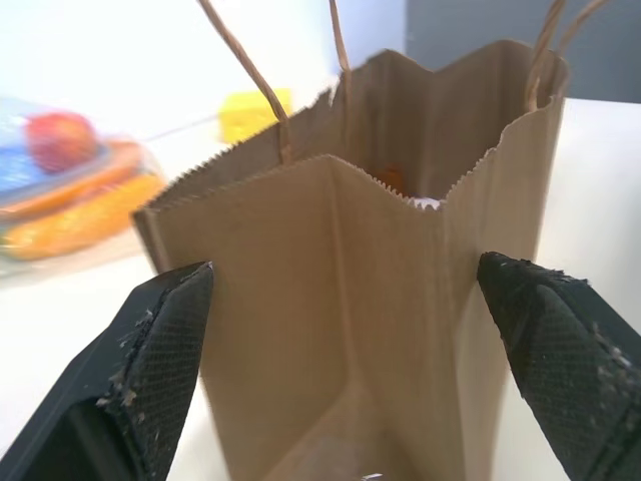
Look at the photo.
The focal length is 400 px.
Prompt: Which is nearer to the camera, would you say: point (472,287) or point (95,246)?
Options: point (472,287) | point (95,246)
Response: point (472,287)

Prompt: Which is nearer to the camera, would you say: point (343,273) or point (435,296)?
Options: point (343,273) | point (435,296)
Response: point (435,296)

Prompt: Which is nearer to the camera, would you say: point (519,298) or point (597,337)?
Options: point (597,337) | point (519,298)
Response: point (597,337)

